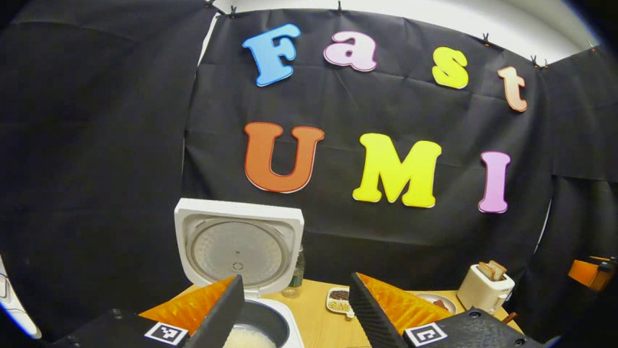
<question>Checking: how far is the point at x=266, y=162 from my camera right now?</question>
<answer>89.9 cm</answer>
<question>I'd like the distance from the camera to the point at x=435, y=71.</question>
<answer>77.5 cm</answer>
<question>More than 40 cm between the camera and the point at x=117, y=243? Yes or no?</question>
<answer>Yes</answer>
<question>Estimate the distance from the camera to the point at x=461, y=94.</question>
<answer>76.7 cm</answer>
